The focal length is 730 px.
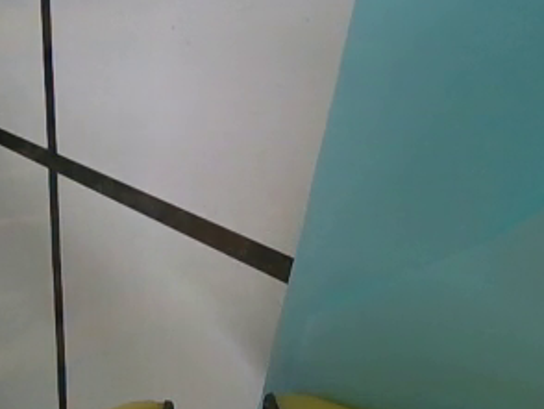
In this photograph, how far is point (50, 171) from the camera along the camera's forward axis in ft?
0.476

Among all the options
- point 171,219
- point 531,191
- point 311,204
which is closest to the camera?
point 531,191

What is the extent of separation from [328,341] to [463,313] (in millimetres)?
21

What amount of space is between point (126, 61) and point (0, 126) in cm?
5.8

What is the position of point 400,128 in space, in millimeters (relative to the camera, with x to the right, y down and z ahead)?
(14, -8, 80)

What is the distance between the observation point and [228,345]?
111mm

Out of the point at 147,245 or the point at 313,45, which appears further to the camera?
the point at 147,245

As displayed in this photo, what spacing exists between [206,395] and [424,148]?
0.197 ft

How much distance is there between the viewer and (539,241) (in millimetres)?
71

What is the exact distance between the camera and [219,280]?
4.33 inches

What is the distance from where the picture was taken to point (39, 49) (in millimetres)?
140

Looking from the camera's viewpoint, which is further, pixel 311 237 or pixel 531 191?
pixel 311 237

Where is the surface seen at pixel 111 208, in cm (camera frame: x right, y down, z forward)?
(-2.9, 0.1, 13.0)

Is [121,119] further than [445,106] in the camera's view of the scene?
Yes

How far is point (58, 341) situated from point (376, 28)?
0.109 m

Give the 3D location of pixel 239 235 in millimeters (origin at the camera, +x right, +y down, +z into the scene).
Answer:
(-5, 4, 104)

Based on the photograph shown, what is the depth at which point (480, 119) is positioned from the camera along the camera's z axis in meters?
0.073

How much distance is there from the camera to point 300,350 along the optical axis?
9.9 cm

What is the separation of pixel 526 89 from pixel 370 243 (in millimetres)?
26

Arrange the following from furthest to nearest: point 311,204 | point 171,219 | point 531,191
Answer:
point 171,219
point 311,204
point 531,191

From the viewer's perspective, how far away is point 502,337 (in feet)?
0.250

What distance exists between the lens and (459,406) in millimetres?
81

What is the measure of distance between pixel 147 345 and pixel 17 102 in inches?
2.40
